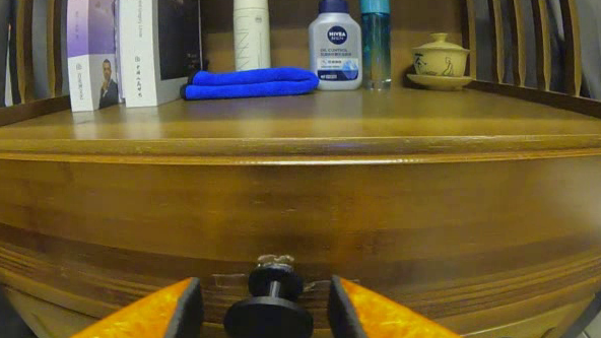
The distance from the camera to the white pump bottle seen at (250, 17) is 33.7 centimetres.
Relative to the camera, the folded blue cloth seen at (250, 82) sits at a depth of 31.3 centimetres.
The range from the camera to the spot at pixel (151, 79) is 27.5 centimetres.
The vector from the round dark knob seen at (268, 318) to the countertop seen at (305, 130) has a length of 10.3 centimetres.
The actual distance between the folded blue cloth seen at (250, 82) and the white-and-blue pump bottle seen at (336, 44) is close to 11.2 centimetres.
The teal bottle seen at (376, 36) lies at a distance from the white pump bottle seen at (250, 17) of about 14.8 centimetres.
